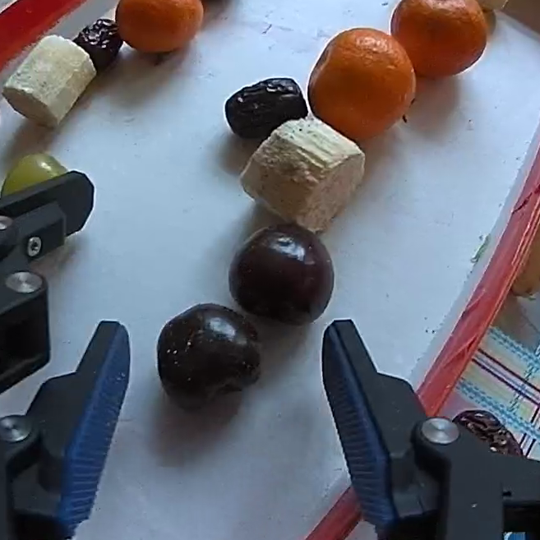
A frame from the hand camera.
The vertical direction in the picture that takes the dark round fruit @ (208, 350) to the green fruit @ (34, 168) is up.
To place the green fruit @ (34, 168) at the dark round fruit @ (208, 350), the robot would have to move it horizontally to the right in the image.
